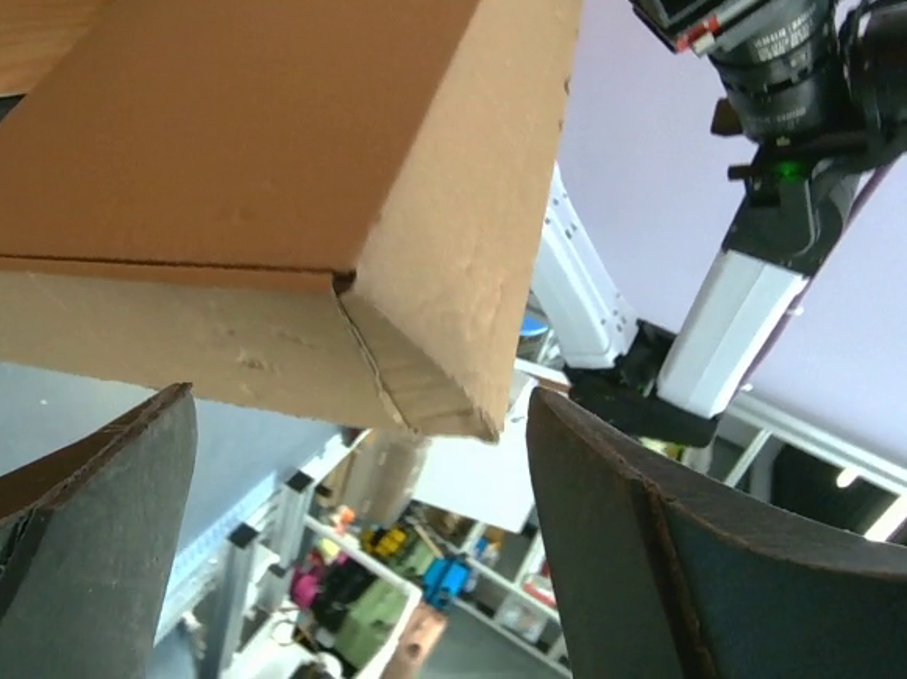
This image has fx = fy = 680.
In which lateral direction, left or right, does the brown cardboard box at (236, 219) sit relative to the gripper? left
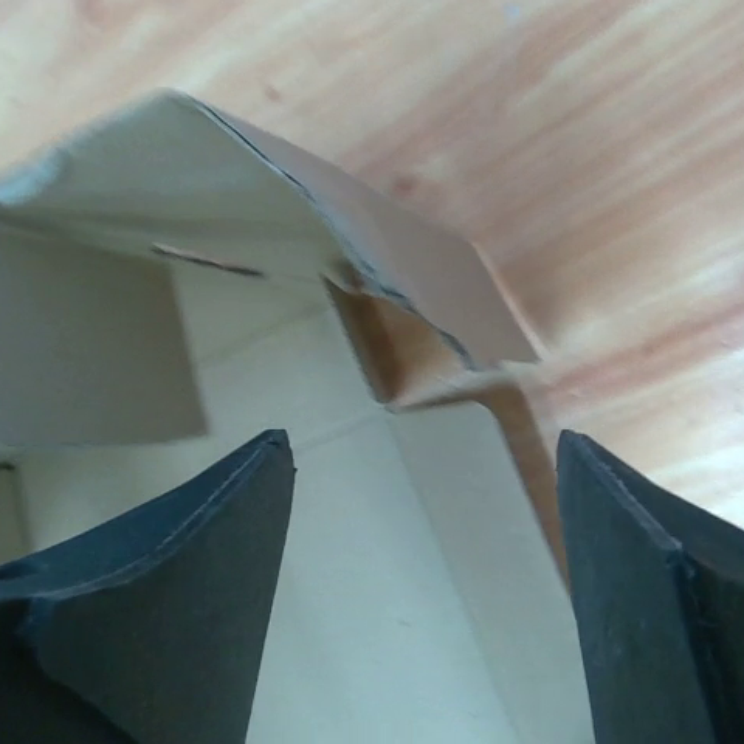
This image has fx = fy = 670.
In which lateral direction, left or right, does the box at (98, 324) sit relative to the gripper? left
